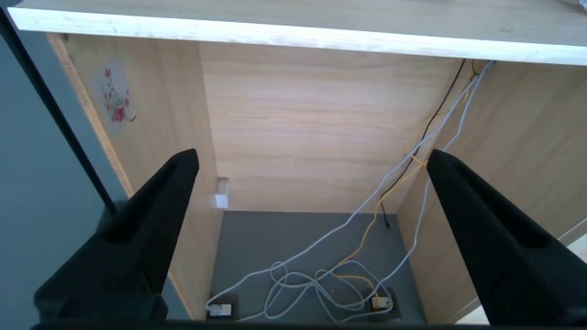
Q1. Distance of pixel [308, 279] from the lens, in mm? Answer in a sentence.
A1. Pixel [308, 279] sits 1086mm from the camera.

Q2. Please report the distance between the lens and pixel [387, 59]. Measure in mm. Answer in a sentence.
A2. Pixel [387, 59] sits 816mm from the camera.

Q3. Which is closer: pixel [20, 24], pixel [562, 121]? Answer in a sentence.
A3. Looking at pixel [20, 24] and pixel [562, 121], what sits nearer the lens is pixel [20, 24].

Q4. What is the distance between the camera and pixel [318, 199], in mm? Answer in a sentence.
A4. The image puts pixel [318, 199] at a depth of 1201mm.

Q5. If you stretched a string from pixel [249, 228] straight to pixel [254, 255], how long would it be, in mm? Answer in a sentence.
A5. The segment joining pixel [249, 228] and pixel [254, 255] has a length of 108mm.

